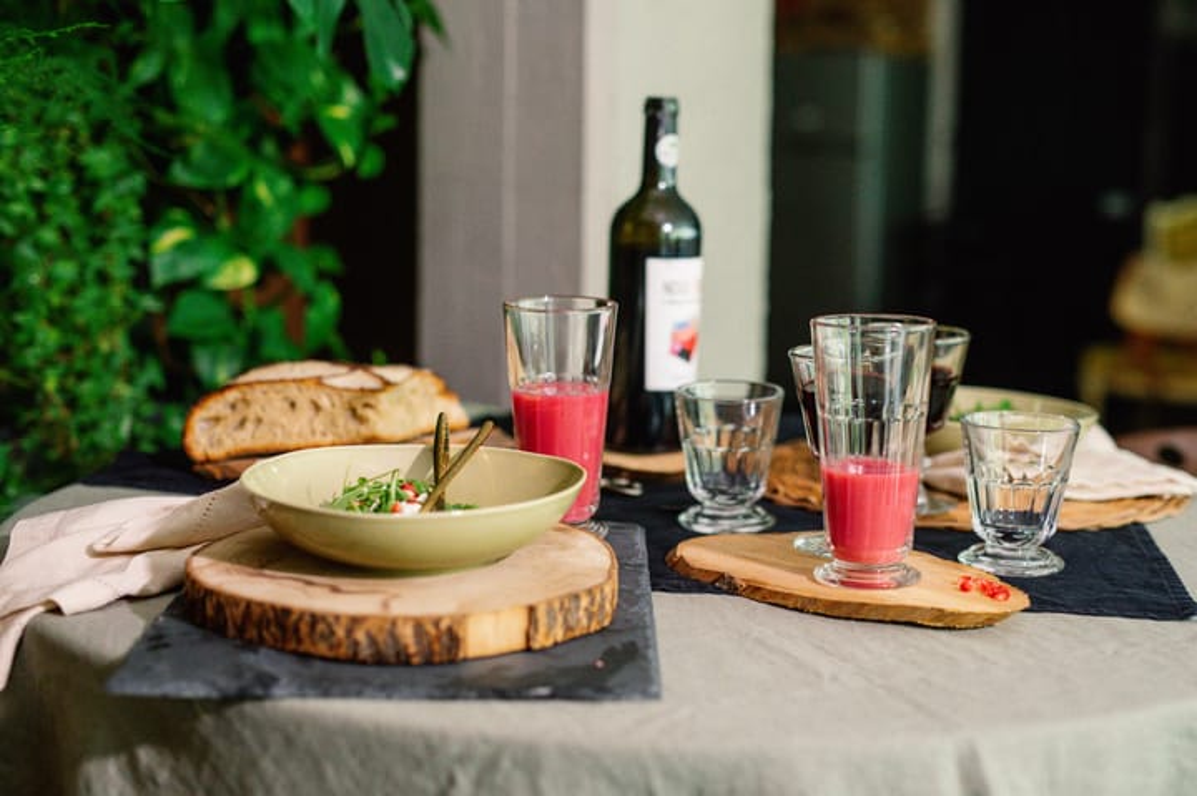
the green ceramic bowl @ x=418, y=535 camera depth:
1.19 m.
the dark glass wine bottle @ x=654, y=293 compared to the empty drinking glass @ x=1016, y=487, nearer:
The empty drinking glass.
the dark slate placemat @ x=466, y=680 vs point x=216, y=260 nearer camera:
The dark slate placemat @ x=466, y=680.
